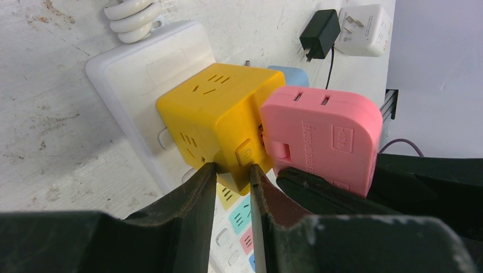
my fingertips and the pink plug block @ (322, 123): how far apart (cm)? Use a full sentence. Distance from the claw tips to the pink plug block @ (322, 123) is estimated at 6.4 centimetres.
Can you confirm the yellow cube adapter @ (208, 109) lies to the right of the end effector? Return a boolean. False
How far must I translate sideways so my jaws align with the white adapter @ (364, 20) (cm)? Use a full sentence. Laterally, the white adapter @ (364, 20) lies away from the gripper tips by 16.8 centimetres to the right.
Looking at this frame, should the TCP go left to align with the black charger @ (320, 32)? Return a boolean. False
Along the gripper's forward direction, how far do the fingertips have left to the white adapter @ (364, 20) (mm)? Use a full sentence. Ignoring sideways offset, the white adapter @ (364, 20) is ahead of the fingertips along the approach axis by 249 millimetres.
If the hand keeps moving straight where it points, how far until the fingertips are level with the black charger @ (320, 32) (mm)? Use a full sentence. Along the tool axis, the black charger @ (320, 32) sits beyond the tool tip by 198 millimetres.
